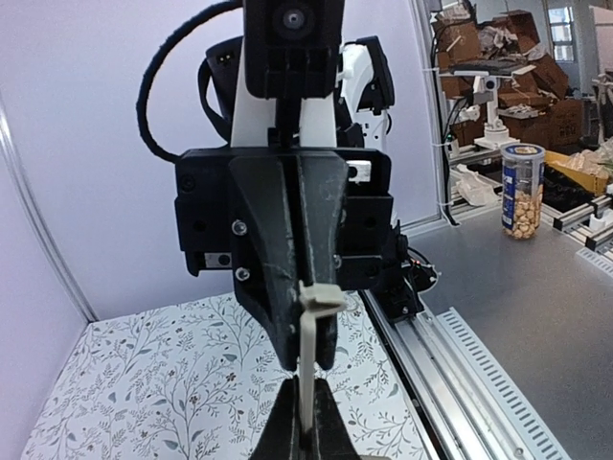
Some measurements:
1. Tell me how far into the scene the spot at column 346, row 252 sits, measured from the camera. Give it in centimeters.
About 15.7 cm
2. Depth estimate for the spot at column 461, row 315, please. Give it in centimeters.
About 49.9 cm
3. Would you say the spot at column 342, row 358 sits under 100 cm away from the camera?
Yep
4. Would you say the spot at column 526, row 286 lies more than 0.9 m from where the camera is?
Nope
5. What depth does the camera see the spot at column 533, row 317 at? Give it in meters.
About 0.437 m
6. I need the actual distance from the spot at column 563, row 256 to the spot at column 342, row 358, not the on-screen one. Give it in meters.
About 0.508 m
